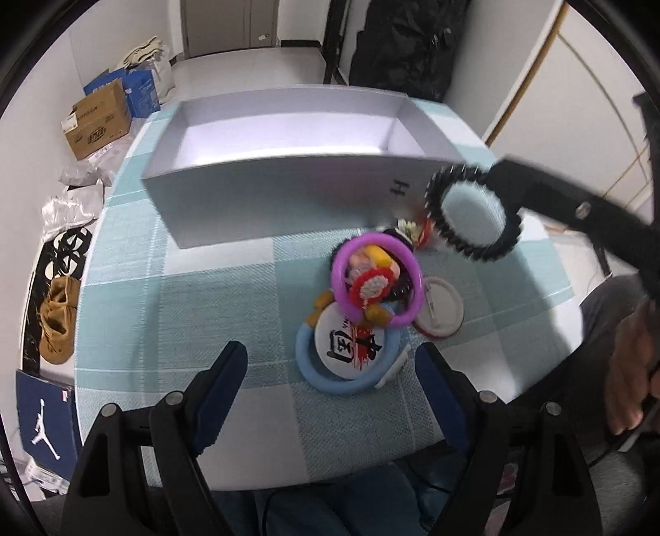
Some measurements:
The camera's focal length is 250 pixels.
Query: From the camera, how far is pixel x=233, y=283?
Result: Approx. 141 millimetres.
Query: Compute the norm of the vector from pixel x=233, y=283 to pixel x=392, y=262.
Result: Approx. 91 millimetres.
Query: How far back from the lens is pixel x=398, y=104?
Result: Approx. 172 millimetres.
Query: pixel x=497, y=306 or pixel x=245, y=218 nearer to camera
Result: Pixel x=245, y=218.
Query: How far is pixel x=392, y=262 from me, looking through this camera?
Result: Approx. 136 millimetres.
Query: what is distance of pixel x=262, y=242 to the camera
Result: Approx. 155 millimetres.
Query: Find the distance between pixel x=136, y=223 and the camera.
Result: Approx. 148 millimetres.
